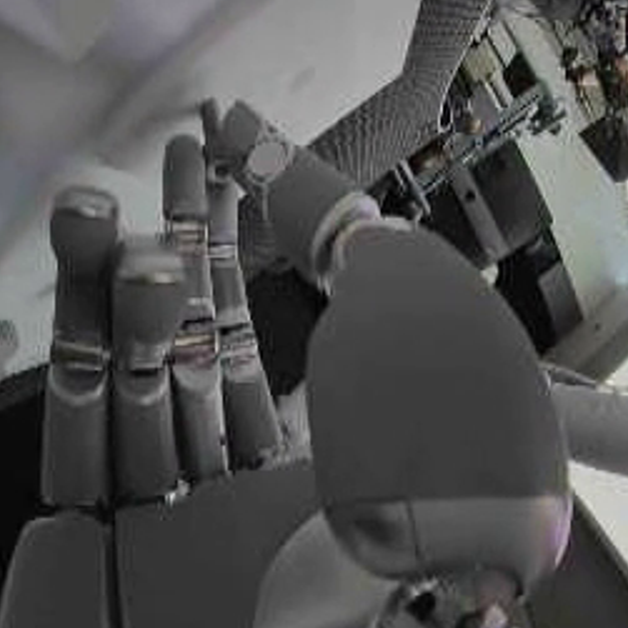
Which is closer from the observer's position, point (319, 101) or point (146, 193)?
point (146, 193)

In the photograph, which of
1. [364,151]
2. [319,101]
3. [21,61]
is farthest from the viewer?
[364,151]

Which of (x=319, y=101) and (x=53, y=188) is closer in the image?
(x=53, y=188)

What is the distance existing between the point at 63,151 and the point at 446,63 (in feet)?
1.108

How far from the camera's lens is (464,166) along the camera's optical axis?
114.5cm

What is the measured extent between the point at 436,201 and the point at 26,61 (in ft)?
4.441

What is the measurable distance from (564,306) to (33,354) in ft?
12.870

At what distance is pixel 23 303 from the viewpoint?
0.488 feet

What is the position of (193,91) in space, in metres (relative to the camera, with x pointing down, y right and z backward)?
(-0.066, -0.044, -0.107)

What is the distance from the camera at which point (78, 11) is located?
0.054m

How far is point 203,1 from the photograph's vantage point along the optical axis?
0.076 meters

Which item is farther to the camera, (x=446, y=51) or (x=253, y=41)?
(x=446, y=51)

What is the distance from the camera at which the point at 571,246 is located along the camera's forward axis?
8.526ft

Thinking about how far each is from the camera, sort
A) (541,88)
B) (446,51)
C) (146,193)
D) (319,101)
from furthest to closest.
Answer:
(541,88) → (446,51) → (319,101) → (146,193)

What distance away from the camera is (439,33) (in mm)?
213

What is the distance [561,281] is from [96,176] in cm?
383.7

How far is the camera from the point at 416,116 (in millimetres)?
388

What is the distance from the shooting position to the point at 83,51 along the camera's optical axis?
0.209ft

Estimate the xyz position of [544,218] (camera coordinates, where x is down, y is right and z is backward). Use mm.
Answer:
(-269, 893, -1099)

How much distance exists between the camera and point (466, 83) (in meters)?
1.090

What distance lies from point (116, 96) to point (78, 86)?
1.5cm

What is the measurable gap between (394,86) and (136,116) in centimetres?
22.8

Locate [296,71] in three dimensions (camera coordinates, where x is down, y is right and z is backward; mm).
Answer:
(-92, -7, -141)
